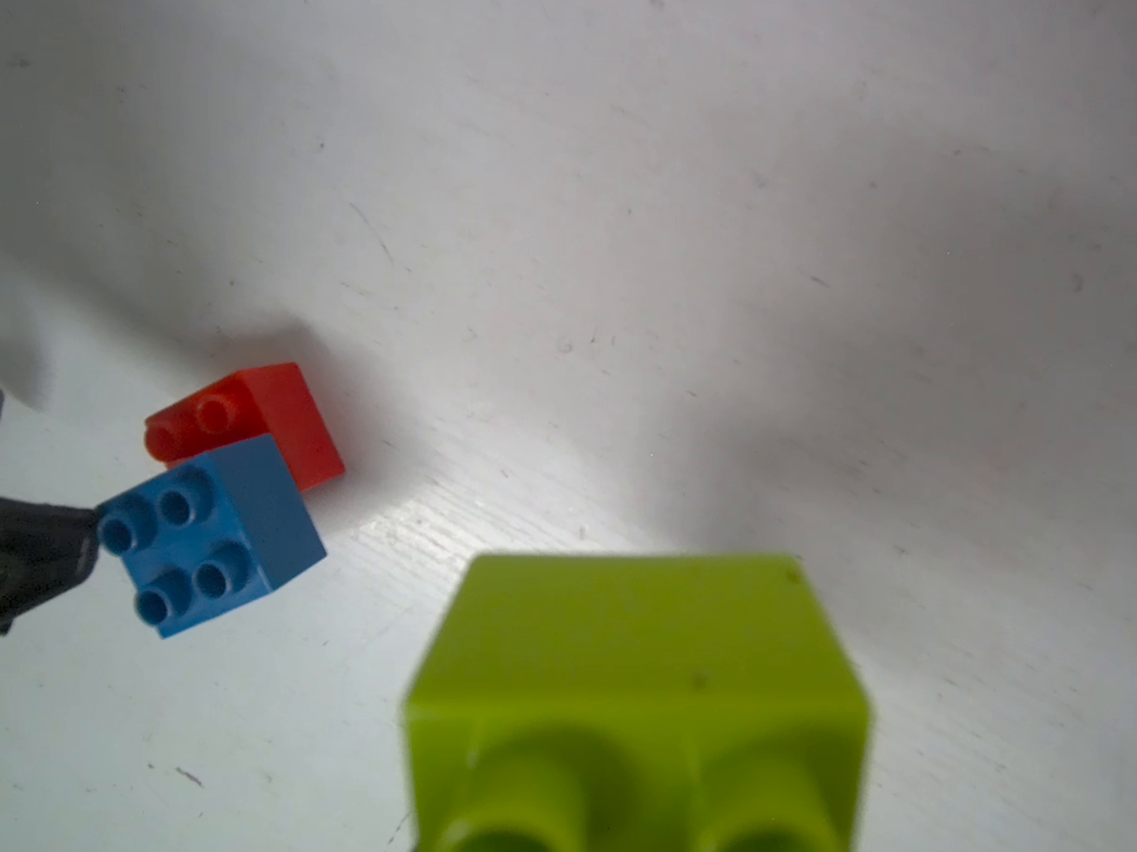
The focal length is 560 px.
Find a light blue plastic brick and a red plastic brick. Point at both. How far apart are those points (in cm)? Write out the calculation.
Light blue plastic brick: pixel (214, 536), depth ≈ 12.1 cm
Red plastic brick: pixel (258, 402), depth ≈ 13.4 cm
Difference in the image plane ≈ 2.8 cm
Depth difference = 13.4 - 12.1 = 1.3 cm
Distance = sqrt(difference in the image plane^2 + depth difference^2) = sqrt(2.8^2 + 1.3^2) = 3.1 cm
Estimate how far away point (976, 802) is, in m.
0.151
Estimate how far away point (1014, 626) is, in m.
0.142
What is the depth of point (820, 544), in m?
0.144
